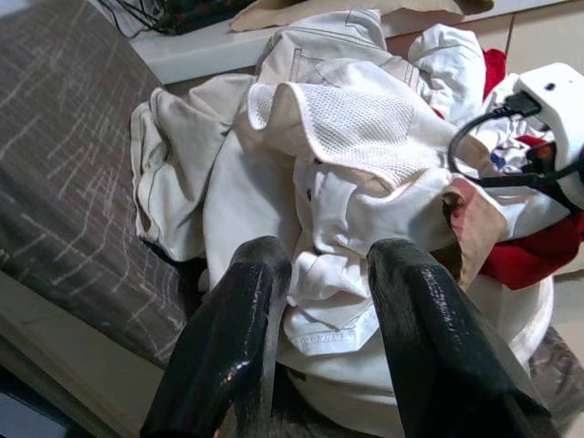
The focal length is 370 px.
<question>How far is pixel 466,151 from me, looking through this camera (m)? Format: JSON</question>
<answer>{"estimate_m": 0.299}</answer>
<question>How far is pixel 161,285 from me, looking through this camera (m)? Format: JSON</question>
<answer>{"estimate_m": 0.325}</answer>
<question>How far is pixel 151,19 from me, looking through this camera (m)? Format: JSON</question>
<answer>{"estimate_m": 0.689}</answer>
<question>How far is pixel 354,140 from me, looking through this camera (m)? Format: JSON</question>
<answer>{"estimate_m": 0.274}</answer>
<question>How far is pixel 349,414 from me, looking through this camera (m)? Format: JSON</question>
<answer>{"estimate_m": 0.419}</answer>
